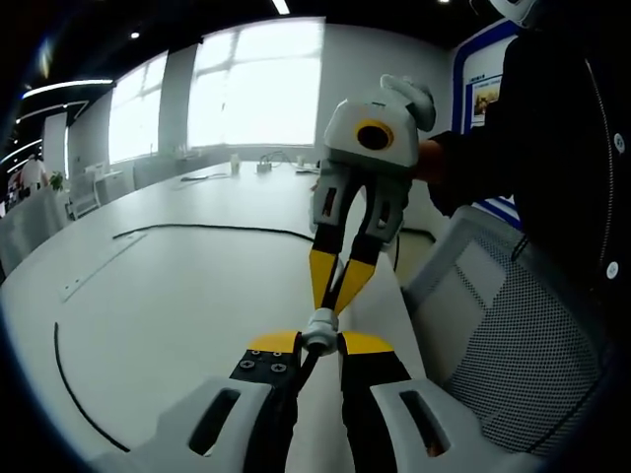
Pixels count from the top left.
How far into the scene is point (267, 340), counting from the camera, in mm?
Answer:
93 millimeters
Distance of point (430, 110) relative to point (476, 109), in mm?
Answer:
2198 millimeters
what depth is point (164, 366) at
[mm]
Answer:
144 millimeters
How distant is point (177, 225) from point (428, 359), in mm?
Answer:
595 millimeters
